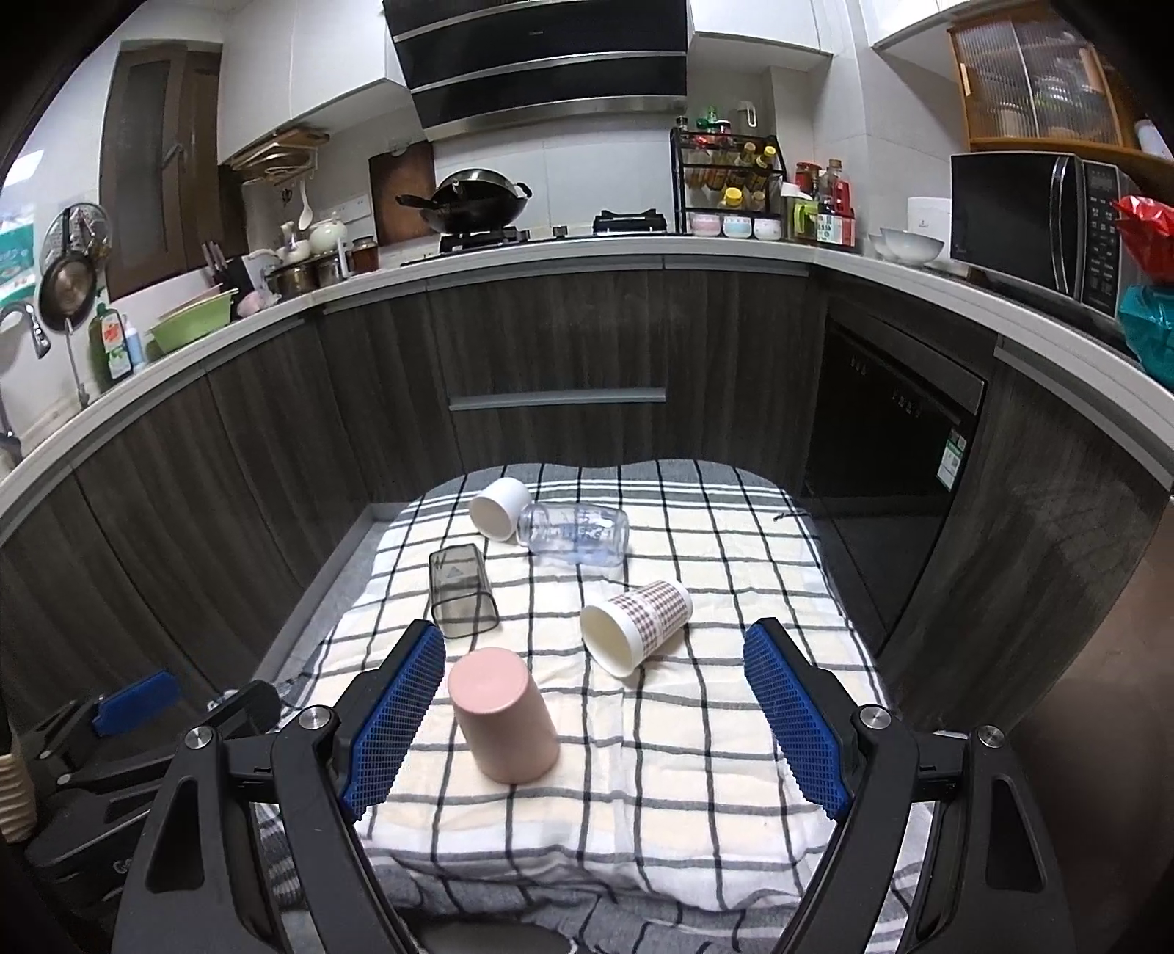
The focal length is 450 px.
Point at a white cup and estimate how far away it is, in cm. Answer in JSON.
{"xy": [625, 627], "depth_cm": 37.2}
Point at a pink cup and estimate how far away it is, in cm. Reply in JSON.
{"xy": [499, 707], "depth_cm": 26.9}
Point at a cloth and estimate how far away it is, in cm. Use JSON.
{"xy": [670, 829], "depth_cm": 27.4}
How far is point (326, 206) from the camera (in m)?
1.281
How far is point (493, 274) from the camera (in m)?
0.987
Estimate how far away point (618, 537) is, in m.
0.502
